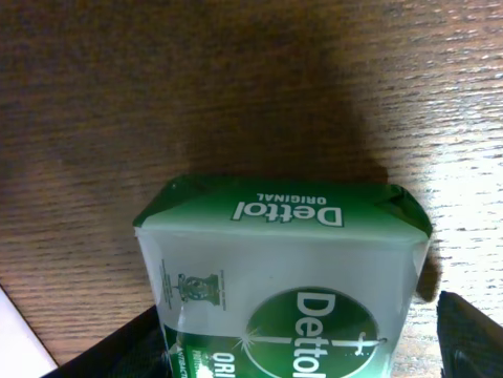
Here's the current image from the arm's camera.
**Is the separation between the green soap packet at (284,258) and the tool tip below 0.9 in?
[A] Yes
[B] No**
B

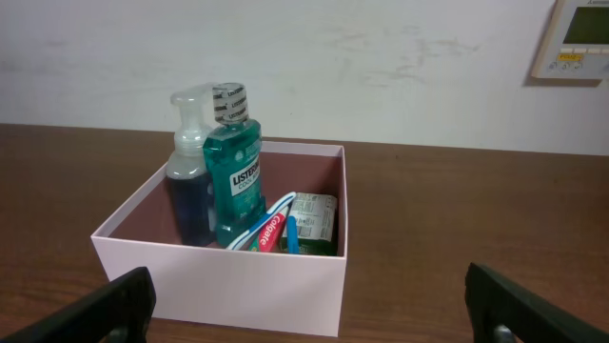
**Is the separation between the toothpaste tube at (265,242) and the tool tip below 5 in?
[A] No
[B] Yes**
A

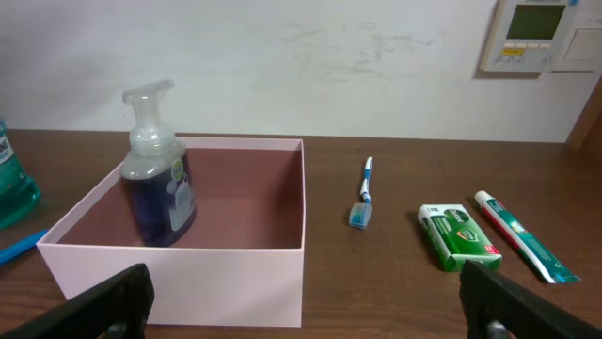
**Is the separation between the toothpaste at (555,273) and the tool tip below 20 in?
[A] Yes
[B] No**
A

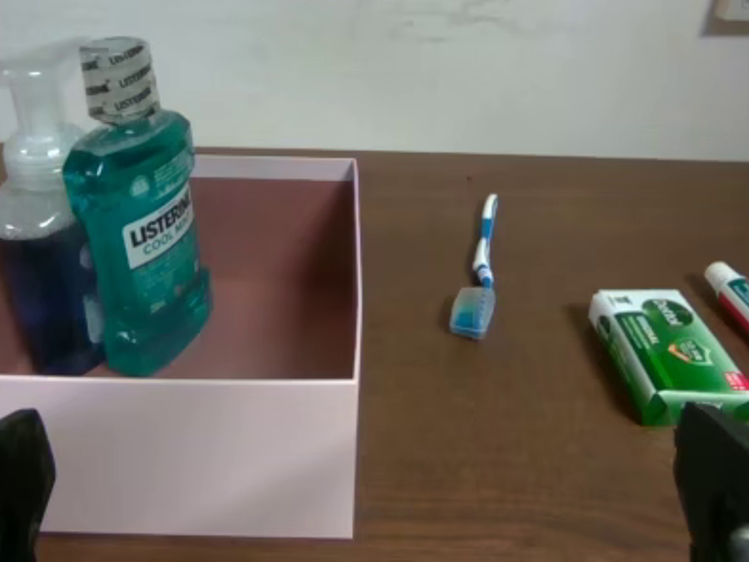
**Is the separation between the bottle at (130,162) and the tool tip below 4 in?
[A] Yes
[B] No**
B

